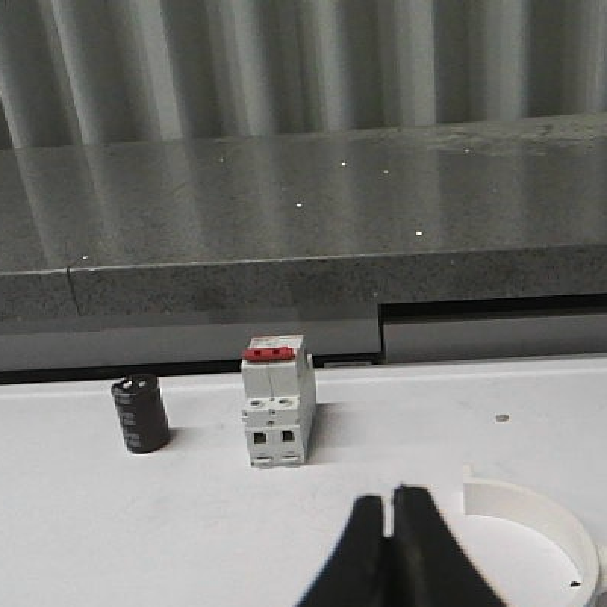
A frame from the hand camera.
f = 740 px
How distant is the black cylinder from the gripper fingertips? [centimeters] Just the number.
40.6
